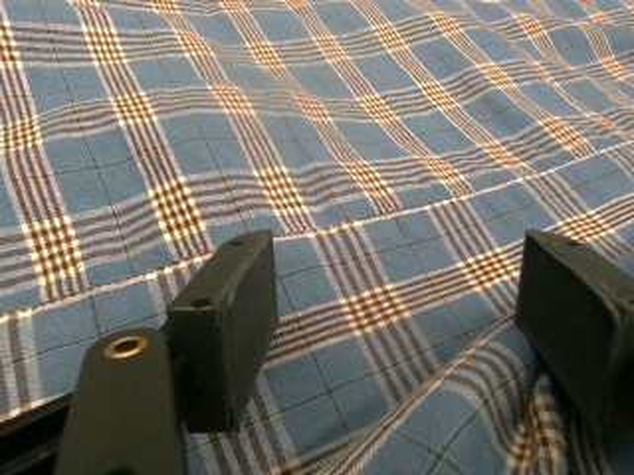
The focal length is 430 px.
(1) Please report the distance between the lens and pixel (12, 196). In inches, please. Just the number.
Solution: 4.9
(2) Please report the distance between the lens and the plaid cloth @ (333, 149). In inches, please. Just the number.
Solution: 6.2
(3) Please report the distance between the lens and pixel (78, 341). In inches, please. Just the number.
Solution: 4.2
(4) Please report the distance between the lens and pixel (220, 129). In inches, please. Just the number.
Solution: 5.8
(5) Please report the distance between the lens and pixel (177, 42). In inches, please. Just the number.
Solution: 7.1
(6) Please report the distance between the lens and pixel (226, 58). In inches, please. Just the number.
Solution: 7.2
